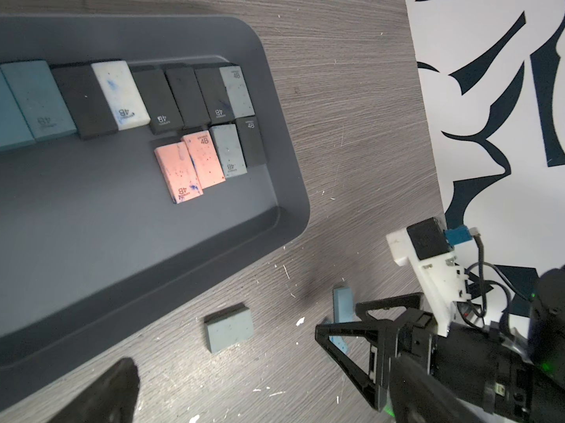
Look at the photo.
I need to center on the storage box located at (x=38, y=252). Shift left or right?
left
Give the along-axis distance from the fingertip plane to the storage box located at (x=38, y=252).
approximately 87 millimetres
